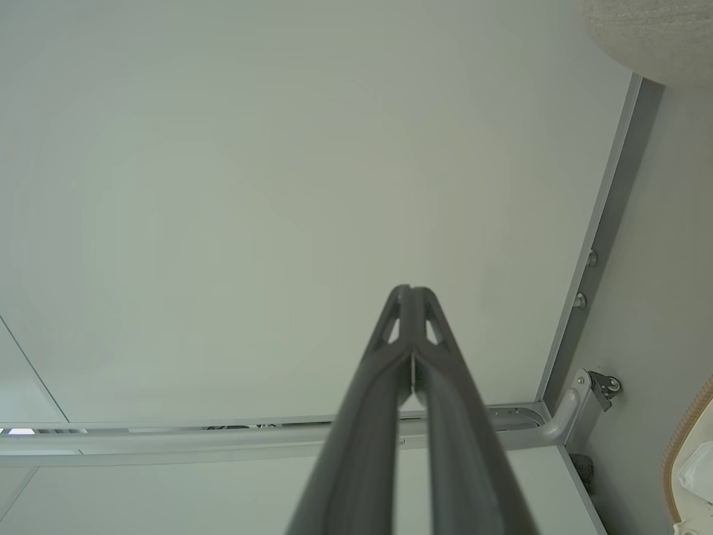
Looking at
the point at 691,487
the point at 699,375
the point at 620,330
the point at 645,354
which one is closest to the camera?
the point at 691,487

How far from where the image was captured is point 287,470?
0.78 m

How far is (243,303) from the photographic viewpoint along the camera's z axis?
749mm

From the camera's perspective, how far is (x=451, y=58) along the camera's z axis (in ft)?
1.73

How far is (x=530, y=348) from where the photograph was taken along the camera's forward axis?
0.80m

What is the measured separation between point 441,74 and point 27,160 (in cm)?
66.3

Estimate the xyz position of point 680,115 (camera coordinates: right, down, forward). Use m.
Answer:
(0.515, -0.243, 0.510)

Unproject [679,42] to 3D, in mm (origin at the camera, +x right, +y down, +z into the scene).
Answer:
(190, -133, 186)

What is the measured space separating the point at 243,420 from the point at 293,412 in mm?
126

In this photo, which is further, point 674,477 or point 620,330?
point 620,330

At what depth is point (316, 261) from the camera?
27.63 inches

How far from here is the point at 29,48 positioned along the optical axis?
1.766 ft

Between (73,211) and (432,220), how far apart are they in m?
0.61

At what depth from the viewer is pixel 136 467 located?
80.4cm

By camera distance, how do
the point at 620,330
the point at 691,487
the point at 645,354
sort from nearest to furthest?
the point at 691,487, the point at 645,354, the point at 620,330

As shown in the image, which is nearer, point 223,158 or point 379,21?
point 379,21

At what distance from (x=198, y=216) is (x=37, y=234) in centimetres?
28.3

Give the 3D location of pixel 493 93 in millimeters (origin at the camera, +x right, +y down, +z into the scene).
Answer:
(214, -273, 545)

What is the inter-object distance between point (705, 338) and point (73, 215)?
1028mm

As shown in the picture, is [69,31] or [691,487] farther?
[69,31]

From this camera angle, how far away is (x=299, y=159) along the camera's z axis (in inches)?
24.01

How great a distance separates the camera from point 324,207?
2.135 ft

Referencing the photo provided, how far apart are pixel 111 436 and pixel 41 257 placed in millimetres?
428
